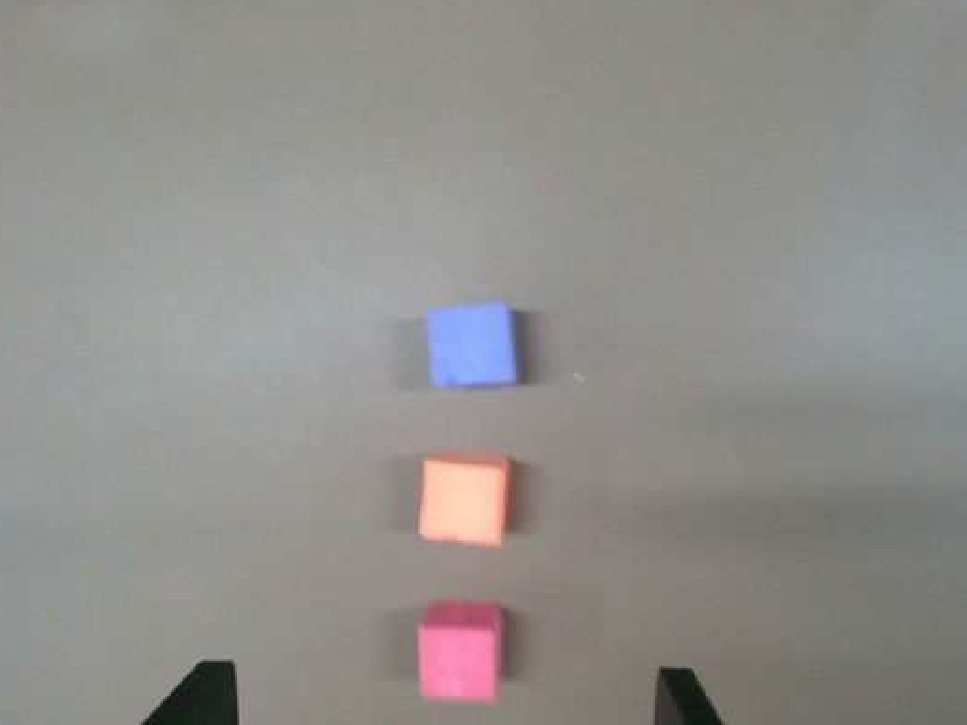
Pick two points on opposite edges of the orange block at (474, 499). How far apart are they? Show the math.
True span ≈ 6.6 cm
Edges: (422, 495), (506, 502)
Apparent span = √((506 − 422)² + (502 − 495)²) = 84 px
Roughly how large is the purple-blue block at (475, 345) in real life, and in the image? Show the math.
True span ≈ 6.3 cm
Edges: (430, 349), (515, 343)
Apparent span = √((515 − 430)² + (349 − 343)²) = 85 px
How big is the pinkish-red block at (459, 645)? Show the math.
True span ≈ 8.1 cm
Edges: (457, 700), (461, 600)
Apparent span = √((461 − 457)² + (700 − 600)²) = 100 px
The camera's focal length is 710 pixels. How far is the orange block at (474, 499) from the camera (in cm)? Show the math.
Depth = focal length × true span / apparent span = 710 × 6.6 / 84 = 55.8 cm
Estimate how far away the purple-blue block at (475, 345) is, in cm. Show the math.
Depth = focal length × true span / apparent span = 710 × 6.3 / 85 = 52.6 cm
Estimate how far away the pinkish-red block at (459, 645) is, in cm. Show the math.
Depth = focal length × true span / apparent span = 710 × 8.1 / 100 = 57.5 cm
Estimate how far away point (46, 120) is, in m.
0.606
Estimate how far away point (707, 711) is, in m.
0.129
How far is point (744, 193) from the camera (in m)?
0.562
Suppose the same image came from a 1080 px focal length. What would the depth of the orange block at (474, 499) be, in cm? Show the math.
Depth = focal length × true span / apparent span = 1080 × 6.6 / 84 = 84.9 cm
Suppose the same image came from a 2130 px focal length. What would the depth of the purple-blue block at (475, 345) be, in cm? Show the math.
Depth = focal length × true span / apparent span = 2130 × 6.3 / 85 = 157.9 cm
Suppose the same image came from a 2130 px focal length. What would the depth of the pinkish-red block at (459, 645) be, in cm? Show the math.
Depth = focal length × true span / apparent span = 2130 × 8.1 / 100 = 172.5 cm
